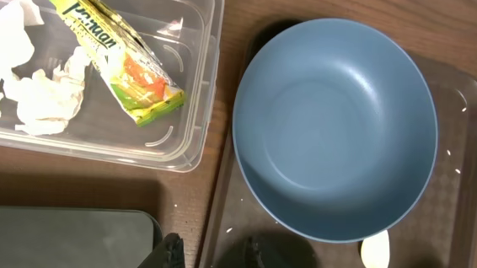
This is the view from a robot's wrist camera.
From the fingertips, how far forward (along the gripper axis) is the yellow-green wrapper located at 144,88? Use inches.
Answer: It's 7 inches.
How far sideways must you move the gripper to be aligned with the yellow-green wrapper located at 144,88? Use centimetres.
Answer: Around 6 centimetres to the left.
